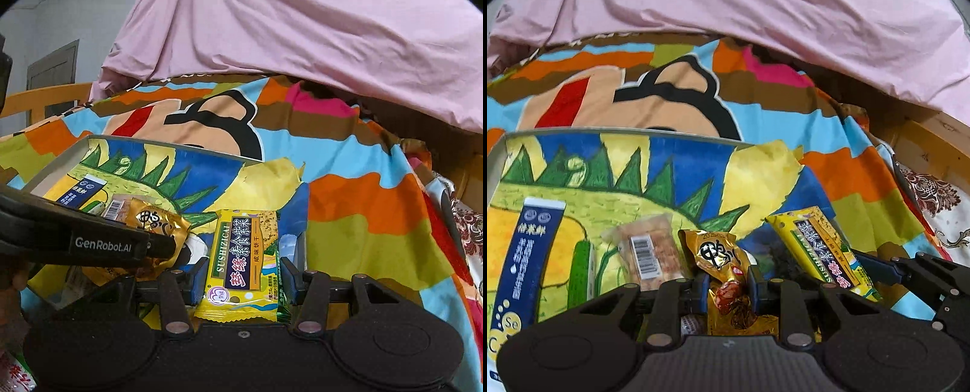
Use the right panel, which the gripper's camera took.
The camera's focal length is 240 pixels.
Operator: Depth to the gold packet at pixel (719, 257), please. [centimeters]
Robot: roughly 14.6 centimeters
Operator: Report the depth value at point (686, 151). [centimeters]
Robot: roughly 25.4 centimeters
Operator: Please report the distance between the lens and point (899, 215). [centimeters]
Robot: roughly 27.6 centimeters
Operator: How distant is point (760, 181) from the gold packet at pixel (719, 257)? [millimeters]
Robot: roughly 143 millimeters
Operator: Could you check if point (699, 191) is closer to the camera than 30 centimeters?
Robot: yes
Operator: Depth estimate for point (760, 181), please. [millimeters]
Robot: roughly 271 millimeters
